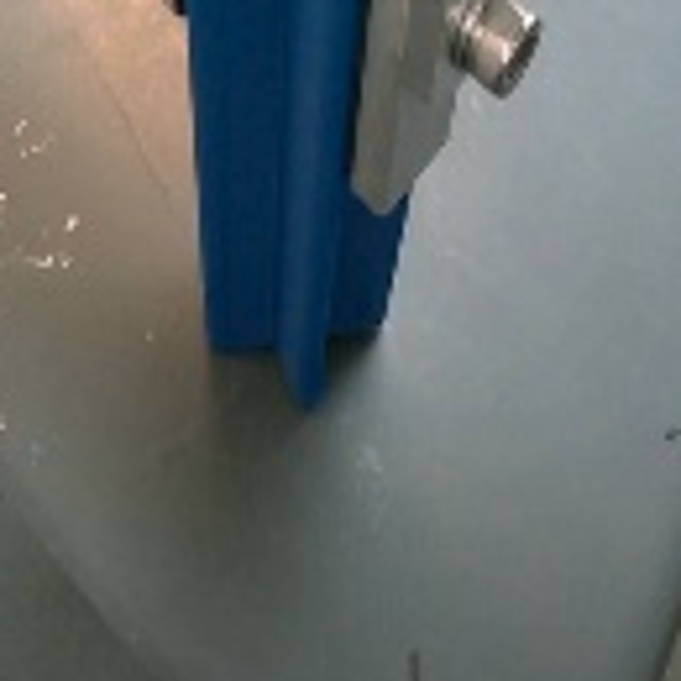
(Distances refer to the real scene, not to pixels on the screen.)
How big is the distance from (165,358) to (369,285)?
0.164ft

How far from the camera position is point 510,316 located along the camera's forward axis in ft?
0.690

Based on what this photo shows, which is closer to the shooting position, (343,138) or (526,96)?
(343,138)

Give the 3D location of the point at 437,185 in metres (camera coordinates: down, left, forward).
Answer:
(-0.031, -0.026, 0.221)

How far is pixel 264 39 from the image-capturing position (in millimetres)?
128

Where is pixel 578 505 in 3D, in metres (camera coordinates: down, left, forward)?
(0.027, -0.053, 0.196)

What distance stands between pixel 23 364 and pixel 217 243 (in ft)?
0.191

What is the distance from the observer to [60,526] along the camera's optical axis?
17.5 cm

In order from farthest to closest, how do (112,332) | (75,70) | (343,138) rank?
(75,70) > (112,332) > (343,138)

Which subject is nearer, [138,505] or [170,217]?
[138,505]

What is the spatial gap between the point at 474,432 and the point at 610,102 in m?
0.093

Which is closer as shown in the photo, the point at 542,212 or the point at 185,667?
the point at 185,667

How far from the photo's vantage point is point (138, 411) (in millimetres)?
187

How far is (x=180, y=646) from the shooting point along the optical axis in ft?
0.562

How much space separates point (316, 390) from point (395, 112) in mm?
82

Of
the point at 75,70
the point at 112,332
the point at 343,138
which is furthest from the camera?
the point at 75,70

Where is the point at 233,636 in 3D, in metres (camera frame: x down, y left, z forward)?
(0.046, 0.023, 0.174)

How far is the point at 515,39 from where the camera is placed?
0.107 metres

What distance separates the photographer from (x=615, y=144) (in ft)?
0.771

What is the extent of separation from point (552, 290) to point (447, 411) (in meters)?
0.040

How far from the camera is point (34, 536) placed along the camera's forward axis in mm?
161

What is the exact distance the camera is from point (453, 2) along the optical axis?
108 mm

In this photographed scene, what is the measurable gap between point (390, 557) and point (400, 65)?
0.098 metres
